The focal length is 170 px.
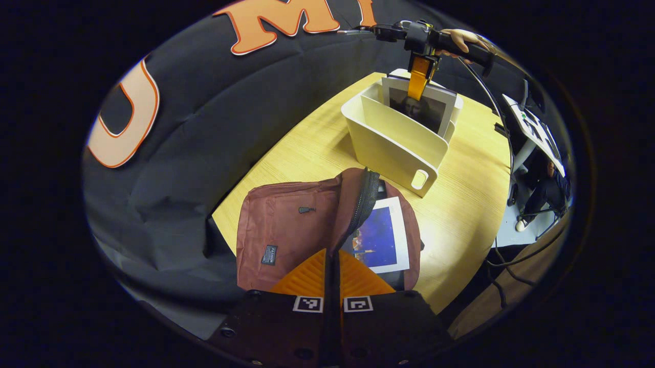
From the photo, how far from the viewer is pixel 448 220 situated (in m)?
0.297

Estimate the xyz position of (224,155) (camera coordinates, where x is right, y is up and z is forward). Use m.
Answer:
(-0.281, 0.101, 0.384)

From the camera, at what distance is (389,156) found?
31.1cm

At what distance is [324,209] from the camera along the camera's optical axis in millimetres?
329

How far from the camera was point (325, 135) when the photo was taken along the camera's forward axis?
512mm

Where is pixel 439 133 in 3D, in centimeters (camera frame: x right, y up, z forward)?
(25.0, 13.4, 27.9)

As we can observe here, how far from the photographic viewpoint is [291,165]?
1.598ft

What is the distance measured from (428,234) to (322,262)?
296 mm

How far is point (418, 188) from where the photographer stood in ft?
1.091

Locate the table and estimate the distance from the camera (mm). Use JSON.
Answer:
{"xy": [460, 214], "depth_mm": 291}

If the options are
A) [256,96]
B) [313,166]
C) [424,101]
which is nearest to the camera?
[424,101]

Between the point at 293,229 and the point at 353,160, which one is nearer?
the point at 293,229

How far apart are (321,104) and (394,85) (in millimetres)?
395

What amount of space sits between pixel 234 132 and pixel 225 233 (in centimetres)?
34.5

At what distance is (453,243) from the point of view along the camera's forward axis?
26.8cm

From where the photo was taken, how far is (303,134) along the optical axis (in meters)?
0.538

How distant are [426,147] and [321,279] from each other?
14.28 inches

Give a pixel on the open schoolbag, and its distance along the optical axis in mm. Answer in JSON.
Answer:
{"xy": [286, 230], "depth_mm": 316}

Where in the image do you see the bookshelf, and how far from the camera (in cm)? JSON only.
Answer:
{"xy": [399, 138], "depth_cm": 36.0}

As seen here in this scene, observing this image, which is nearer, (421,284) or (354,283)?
(354,283)
